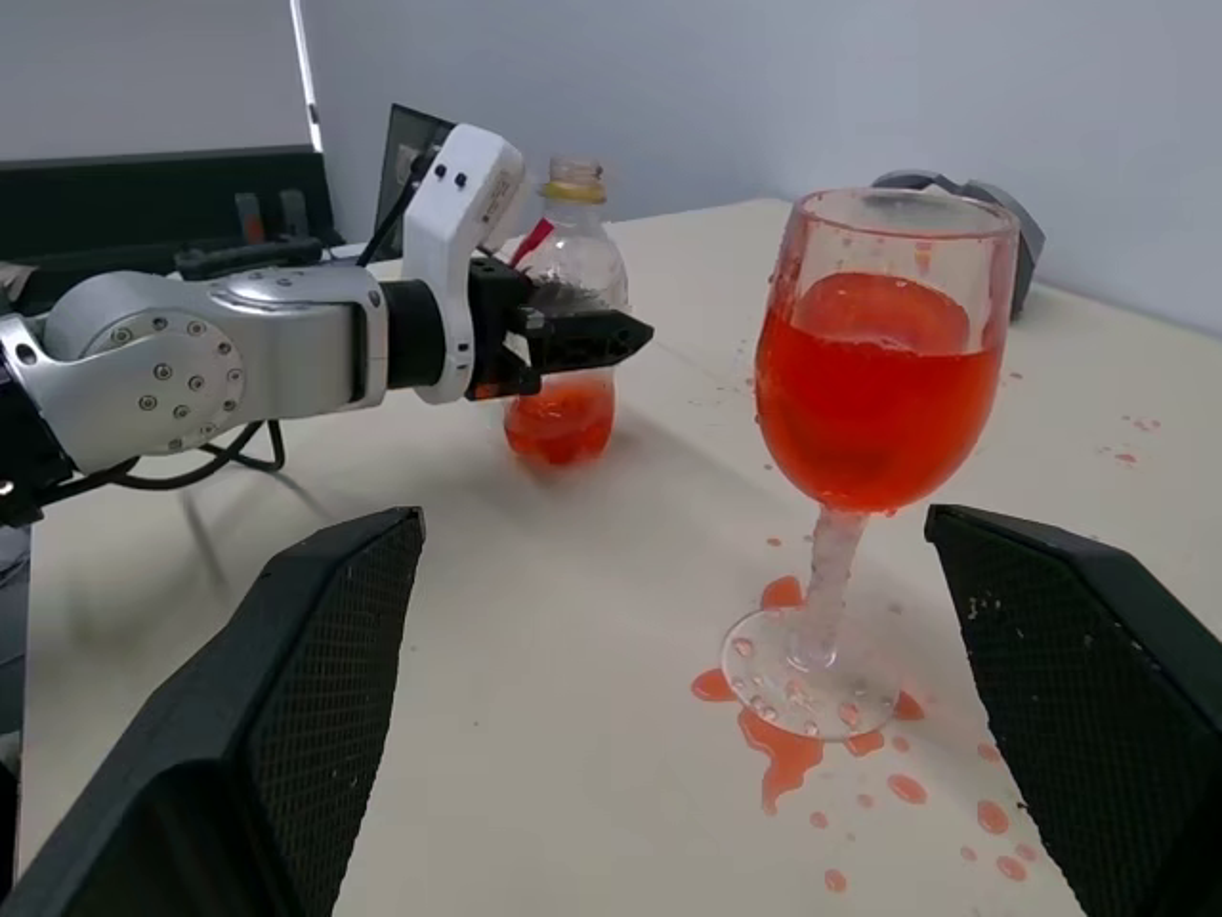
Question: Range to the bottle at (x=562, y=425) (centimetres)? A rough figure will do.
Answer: ~39 centimeters

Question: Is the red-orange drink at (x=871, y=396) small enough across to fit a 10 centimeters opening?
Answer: Yes

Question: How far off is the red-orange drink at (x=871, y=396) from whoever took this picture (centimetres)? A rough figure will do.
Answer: ~19 centimeters

